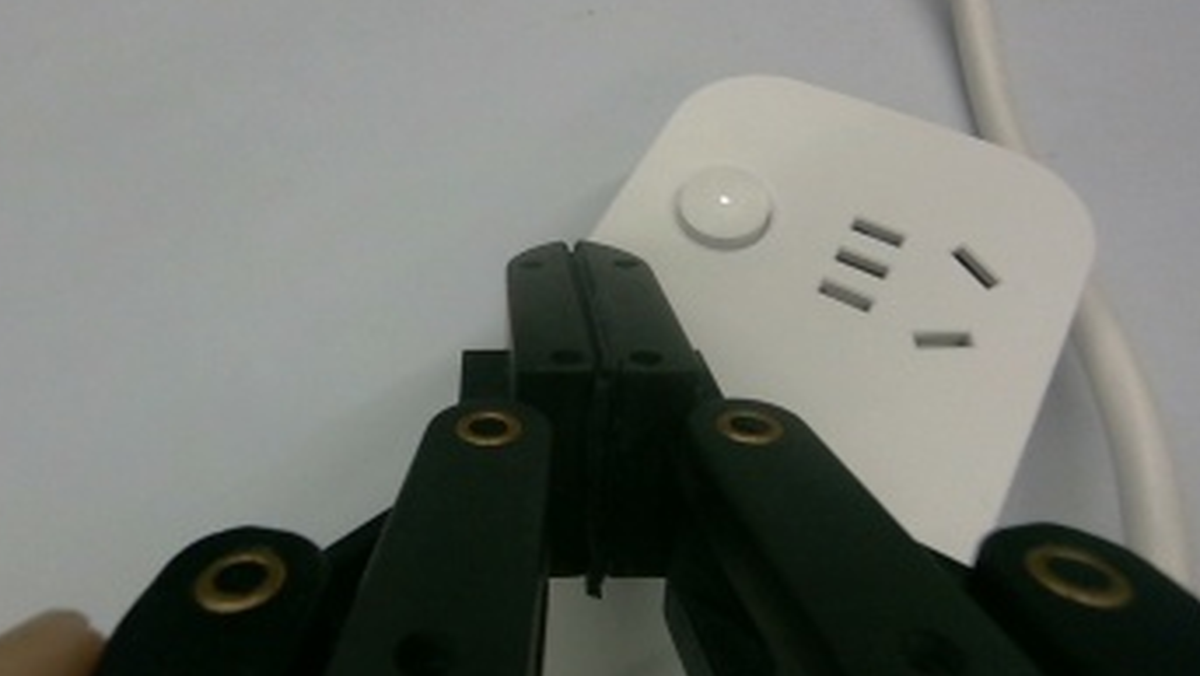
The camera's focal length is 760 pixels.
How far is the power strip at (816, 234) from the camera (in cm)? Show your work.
Physical size ≈ 7.0 cm
Edges: (667, 128), (1040, 395)
Size in the image = √((1040 − 667)² + (395 − 128)²) = 459 px
Distance from the camera = focal length × physical size / size in the image = 760 × 7.0 / 459 = 11.6 cm
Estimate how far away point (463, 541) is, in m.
0.062
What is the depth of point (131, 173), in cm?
18.9
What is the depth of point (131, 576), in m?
0.140
